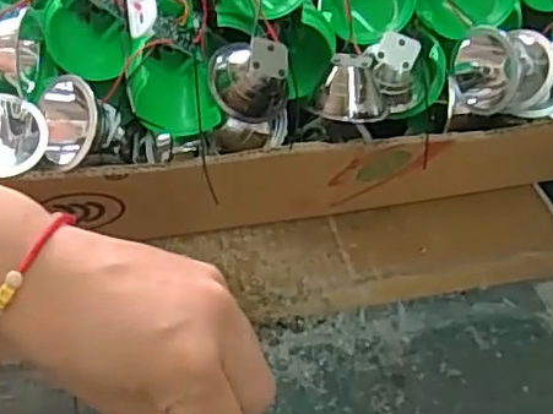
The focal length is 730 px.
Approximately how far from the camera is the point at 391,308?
39.7cm

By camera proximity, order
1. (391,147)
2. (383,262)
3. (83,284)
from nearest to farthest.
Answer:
1. (83,284)
2. (391,147)
3. (383,262)

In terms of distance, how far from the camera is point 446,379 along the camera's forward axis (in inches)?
15.04

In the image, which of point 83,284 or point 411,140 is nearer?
point 83,284

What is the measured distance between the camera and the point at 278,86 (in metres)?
0.35

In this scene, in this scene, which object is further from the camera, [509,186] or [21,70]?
[509,186]

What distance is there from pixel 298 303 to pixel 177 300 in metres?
0.14

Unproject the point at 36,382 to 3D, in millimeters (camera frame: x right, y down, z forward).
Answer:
(-115, 84, 348)

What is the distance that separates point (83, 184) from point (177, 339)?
112 mm

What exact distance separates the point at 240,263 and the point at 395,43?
141mm

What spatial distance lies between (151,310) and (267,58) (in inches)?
5.68

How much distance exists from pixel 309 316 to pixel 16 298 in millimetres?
174

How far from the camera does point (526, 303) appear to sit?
0.41m

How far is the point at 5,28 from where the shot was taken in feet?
1.06

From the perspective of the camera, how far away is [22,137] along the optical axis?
0.34m

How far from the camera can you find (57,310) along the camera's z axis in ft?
0.83

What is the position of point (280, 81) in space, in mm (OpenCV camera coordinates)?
(2, -60, 344)

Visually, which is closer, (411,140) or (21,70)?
(21,70)

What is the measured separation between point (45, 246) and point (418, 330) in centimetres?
21.0

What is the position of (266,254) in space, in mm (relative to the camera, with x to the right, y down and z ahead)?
(-6, 25, 405)

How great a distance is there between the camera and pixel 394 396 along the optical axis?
1.224 feet

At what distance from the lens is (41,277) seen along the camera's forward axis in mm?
256

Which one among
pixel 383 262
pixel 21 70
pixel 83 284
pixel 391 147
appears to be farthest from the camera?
pixel 383 262
